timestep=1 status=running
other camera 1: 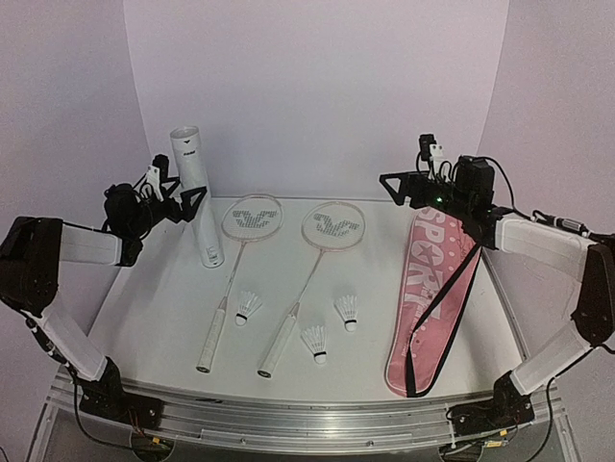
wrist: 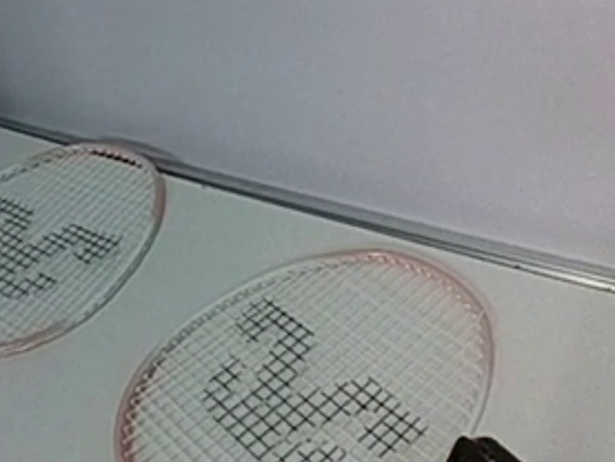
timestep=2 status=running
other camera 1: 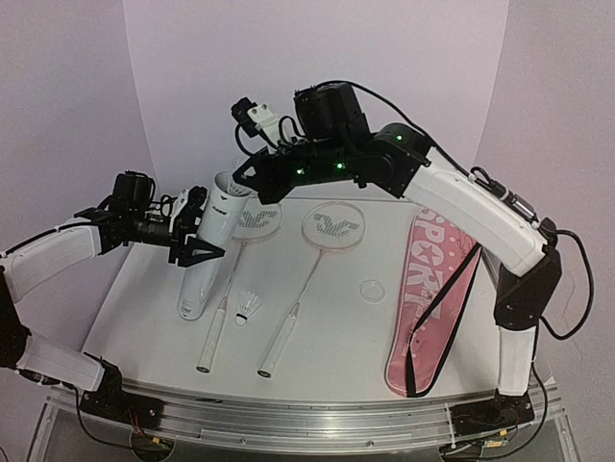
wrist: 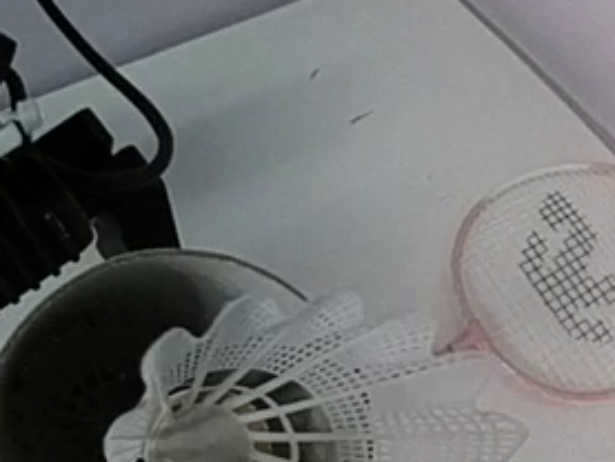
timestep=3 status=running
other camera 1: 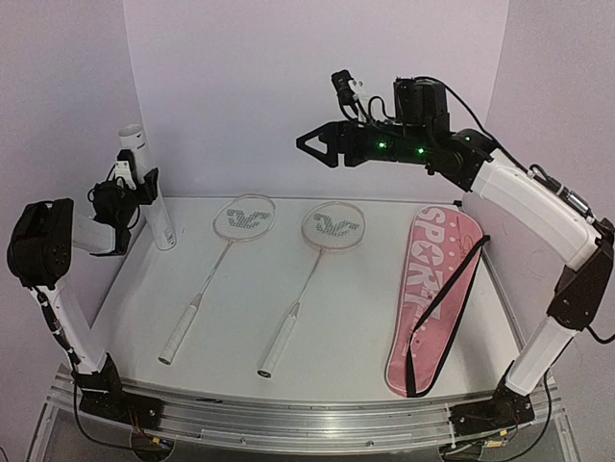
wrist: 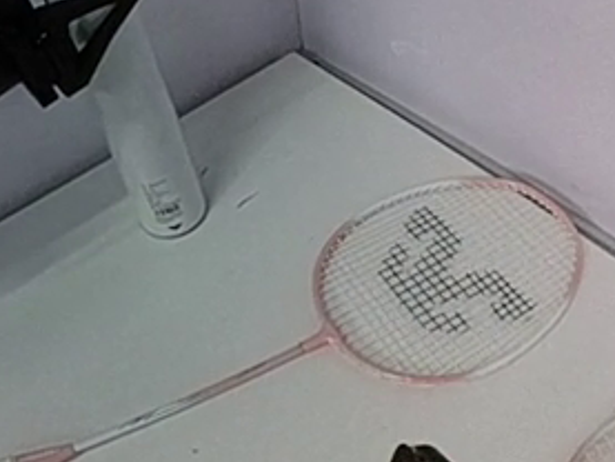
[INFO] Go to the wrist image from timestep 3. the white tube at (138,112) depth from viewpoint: 59.0 cm.
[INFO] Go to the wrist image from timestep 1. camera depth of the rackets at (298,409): 44.9 cm.
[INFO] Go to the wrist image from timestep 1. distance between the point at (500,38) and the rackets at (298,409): 24.7 cm.
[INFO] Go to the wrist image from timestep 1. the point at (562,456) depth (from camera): 40.8 cm.
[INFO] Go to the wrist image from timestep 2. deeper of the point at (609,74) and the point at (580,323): The point at (609,74).
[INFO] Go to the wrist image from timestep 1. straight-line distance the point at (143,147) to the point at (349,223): 21.1 cm.
